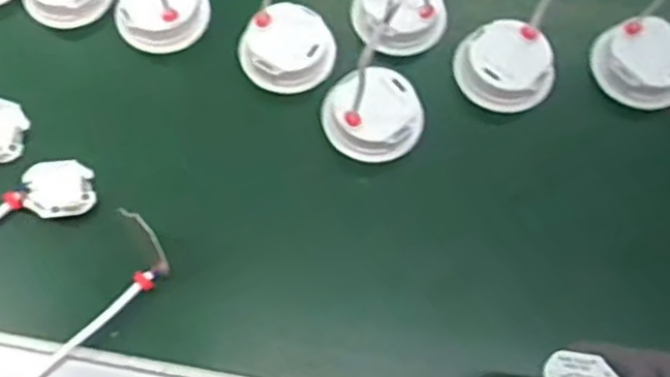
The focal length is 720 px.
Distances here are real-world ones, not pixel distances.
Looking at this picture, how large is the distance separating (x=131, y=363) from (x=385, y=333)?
0.593 ft

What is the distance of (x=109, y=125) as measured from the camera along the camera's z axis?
559 millimetres

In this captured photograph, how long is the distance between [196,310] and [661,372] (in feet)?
1.083

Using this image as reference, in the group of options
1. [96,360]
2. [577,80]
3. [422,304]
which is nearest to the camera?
[96,360]

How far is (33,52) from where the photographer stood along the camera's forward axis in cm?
56.1

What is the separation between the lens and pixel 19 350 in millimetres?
464

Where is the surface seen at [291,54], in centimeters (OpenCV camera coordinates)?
(-3.4, -10.2, 54.6)

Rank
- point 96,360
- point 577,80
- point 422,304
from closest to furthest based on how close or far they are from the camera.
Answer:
point 96,360 < point 422,304 < point 577,80

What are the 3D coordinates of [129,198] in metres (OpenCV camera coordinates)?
(-0.163, 0.008, 0.559)

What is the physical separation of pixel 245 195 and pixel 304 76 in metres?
0.102

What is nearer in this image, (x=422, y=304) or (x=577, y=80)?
(x=422, y=304)

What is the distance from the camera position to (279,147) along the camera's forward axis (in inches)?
21.56

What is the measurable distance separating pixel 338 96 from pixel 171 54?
0.141m

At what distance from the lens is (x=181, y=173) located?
0.559 meters

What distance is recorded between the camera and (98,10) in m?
0.560

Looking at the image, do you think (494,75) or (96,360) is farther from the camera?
(494,75)

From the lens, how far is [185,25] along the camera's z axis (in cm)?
55.0

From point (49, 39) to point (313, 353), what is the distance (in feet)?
1.071

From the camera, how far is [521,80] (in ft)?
1.787

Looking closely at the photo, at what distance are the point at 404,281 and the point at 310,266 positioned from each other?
0.074m

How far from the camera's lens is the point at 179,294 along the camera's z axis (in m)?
0.560

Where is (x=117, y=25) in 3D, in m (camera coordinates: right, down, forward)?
(-0.173, -0.130, 0.560)
